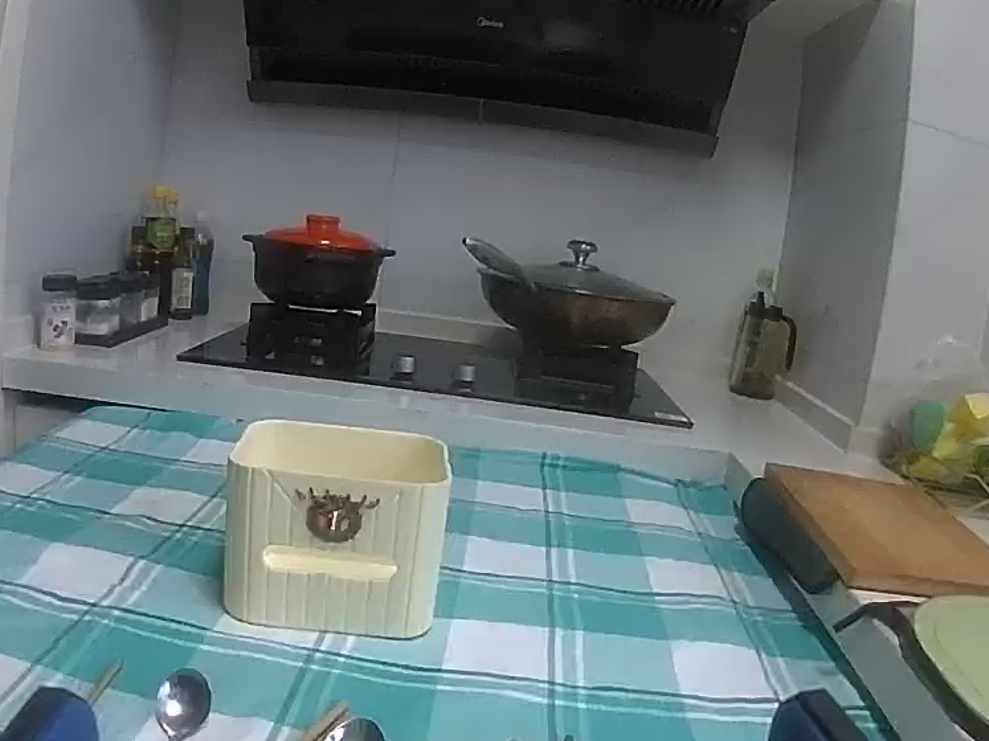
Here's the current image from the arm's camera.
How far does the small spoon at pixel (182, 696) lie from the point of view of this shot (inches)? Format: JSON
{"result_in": 18}
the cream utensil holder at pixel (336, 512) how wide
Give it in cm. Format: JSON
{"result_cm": 15}
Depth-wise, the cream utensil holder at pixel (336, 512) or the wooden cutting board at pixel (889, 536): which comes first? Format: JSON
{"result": "cream utensil holder"}
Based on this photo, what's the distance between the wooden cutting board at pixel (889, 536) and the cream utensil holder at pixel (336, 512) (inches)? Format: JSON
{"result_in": 20}
